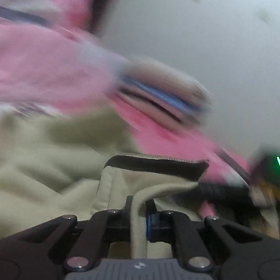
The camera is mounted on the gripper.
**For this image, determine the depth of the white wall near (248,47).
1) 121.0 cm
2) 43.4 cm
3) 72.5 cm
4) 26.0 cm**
1

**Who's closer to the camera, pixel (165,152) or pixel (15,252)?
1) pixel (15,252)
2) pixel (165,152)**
1

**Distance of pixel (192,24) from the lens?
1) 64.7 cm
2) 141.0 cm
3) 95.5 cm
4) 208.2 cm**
2

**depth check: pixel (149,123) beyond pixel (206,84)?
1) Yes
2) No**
2

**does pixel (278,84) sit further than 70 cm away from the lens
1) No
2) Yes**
2

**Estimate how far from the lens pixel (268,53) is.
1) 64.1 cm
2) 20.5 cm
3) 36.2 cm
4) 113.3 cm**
4

